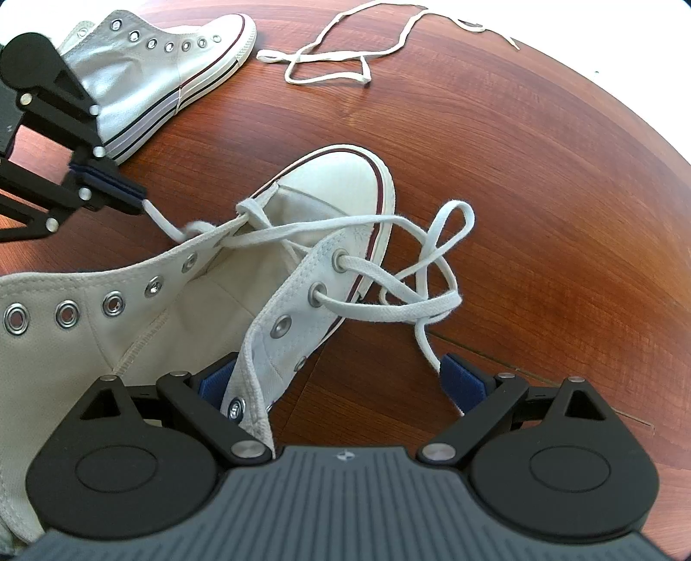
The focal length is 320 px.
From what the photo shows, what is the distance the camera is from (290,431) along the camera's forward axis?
0.17 metres

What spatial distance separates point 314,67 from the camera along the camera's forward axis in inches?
10.98

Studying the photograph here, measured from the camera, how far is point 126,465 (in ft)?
0.14

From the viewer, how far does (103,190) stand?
0.480 feet

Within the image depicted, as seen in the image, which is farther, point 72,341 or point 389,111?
point 389,111

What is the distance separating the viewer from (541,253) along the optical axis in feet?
0.69

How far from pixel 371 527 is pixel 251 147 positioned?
25.8cm

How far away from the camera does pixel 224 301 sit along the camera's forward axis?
157 millimetres

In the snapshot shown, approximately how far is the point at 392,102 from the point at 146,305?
25.8 cm

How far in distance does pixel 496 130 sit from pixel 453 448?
0.947ft

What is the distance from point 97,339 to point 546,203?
1.012 ft

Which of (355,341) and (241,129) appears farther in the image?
(241,129)

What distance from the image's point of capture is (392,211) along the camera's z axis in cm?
18.1

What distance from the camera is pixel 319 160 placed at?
177mm

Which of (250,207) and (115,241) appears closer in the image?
(250,207)

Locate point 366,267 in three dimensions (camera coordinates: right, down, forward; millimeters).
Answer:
(11, -6, 149)

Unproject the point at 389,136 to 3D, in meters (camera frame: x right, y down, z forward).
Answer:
(0.038, -0.116, 0.243)

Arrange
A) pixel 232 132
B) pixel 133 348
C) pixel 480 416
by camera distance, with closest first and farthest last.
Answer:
pixel 480 416, pixel 133 348, pixel 232 132

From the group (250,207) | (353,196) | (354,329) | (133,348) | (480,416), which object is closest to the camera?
(480,416)

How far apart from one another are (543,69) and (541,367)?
0.40 m

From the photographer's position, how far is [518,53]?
1.055 ft

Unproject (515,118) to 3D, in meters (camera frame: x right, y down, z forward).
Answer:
(0.174, -0.163, 0.264)

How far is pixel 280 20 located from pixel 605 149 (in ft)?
1.46
